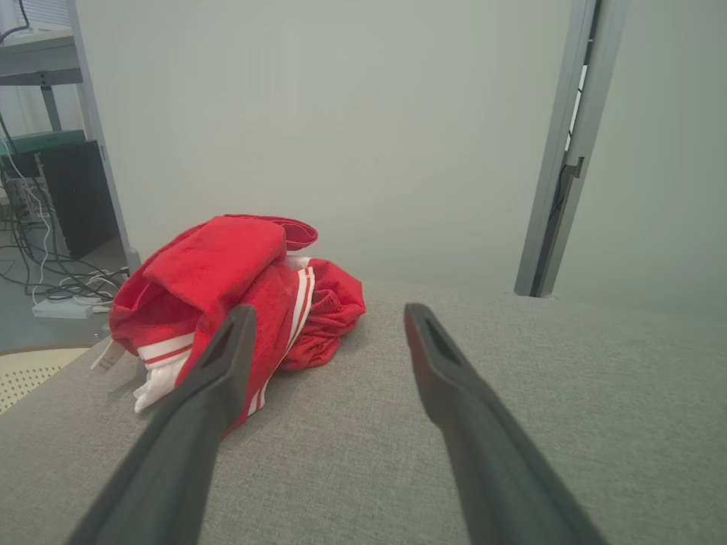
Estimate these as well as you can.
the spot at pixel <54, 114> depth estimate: 1331 millimetres
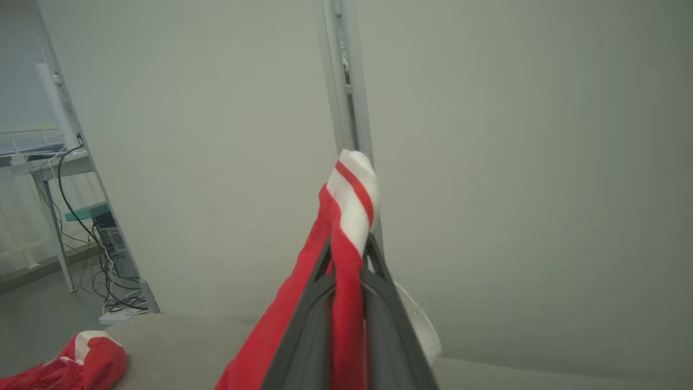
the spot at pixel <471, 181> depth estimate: 474 millimetres
